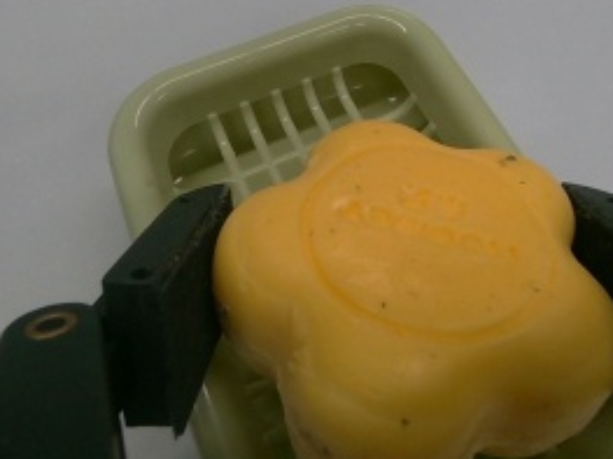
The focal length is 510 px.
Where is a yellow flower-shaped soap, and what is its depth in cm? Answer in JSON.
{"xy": [418, 311], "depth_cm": 6.5}
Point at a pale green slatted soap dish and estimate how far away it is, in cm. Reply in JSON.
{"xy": [224, 119], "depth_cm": 13.1}
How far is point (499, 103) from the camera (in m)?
0.157
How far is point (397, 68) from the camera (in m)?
0.136
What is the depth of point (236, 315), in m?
0.074
